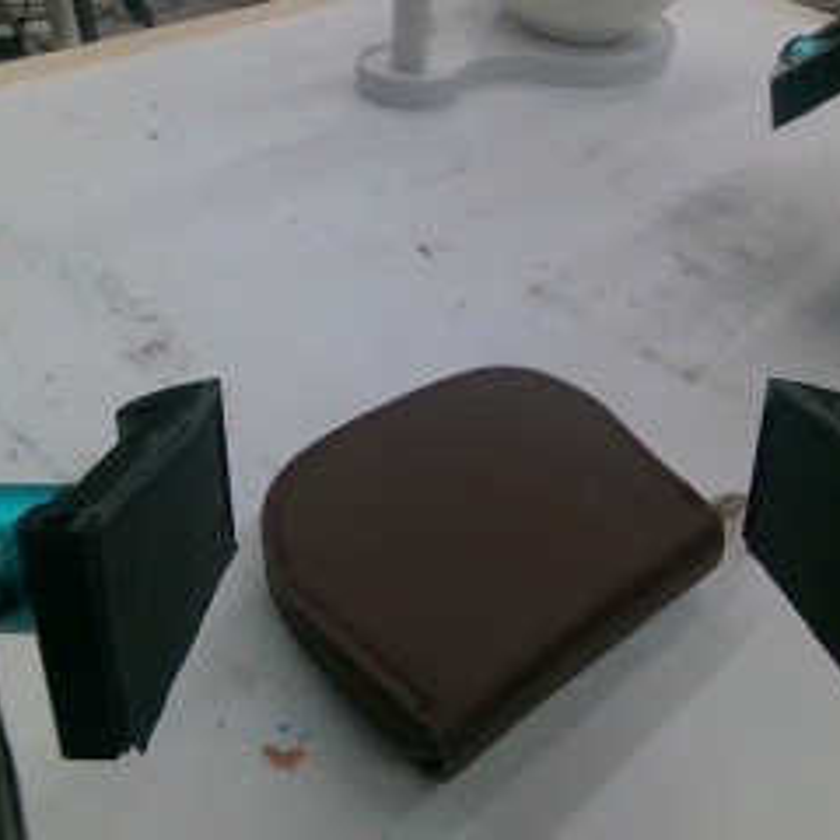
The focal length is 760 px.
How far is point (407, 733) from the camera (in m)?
0.157
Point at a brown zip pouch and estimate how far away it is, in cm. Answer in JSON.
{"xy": [488, 533], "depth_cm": 18.6}
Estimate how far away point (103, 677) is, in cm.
7.2
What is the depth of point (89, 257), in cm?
29.6
